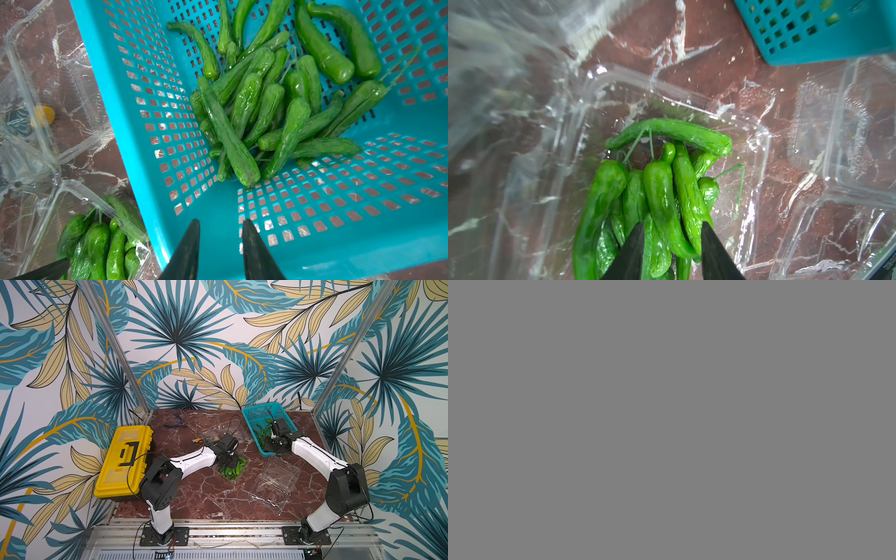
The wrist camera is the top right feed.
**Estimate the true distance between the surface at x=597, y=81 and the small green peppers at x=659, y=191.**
10.1 cm

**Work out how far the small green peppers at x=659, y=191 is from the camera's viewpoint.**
11.1 cm

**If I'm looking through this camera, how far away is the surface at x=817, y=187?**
21.3 cm

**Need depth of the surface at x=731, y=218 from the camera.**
17.7 cm

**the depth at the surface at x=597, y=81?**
13.5 cm

